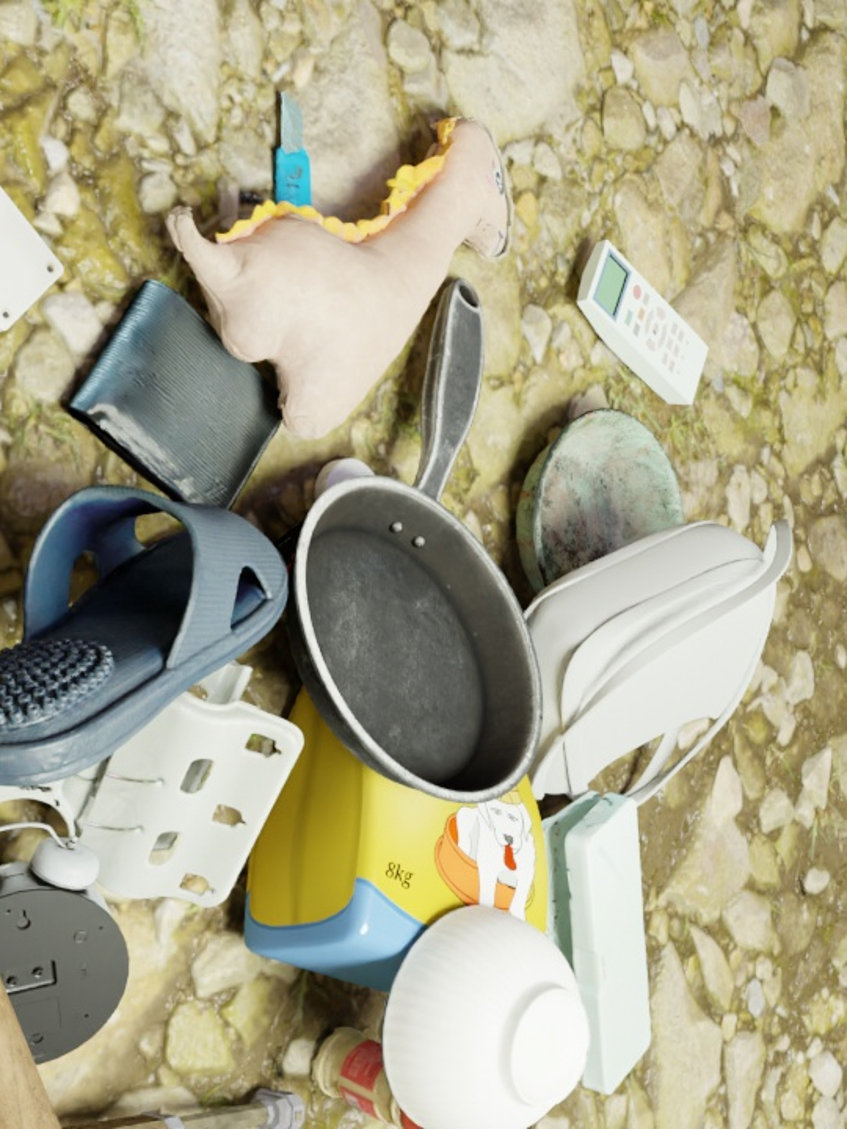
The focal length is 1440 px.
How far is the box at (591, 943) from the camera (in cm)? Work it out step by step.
Edges: (587, 791), (614, 1092)
Actual span across the line of sight ≈ 19.6 cm
Span in pixels = √((614 − 587)² + (1092 − 791)²) = 302 px
Depth = focal length × actual span / span in pixels = 1440 × 19.6 / 302 = 93.5 cm
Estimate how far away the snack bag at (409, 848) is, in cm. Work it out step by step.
Edges: (258, 836), (551, 920)
Actual span across the line of sight ≈ 17.6 cm
Span in pixels = √((551 − 258)² + (920 − 836)²) = 305 px
Depth = focal length × actual span / span in pixels = 1440 × 17.6 / 305 = 83.1 cm
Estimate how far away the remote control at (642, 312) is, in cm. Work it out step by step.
Edges: (582, 268), (697, 389)
Actual span across the line of sight ≈ 11.8 cm
Span in pixels = √((697 − 582)² + (389 − 268)²) = 167 px
Depth = focal length × actual span / span in pixels = 1440 × 11.8 / 167 = 101.7 cm
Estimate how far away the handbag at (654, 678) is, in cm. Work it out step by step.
Edges: (647, 536), (645, 802)
Actual span across the line of sight ≈ 17.2 cm
Span in pixels = √((647 − 645)² + (802 − 536)²) = 266 px
Depth = focal length × actual span / span in pixels = 1440 × 17.2 / 266 = 93.1 cm
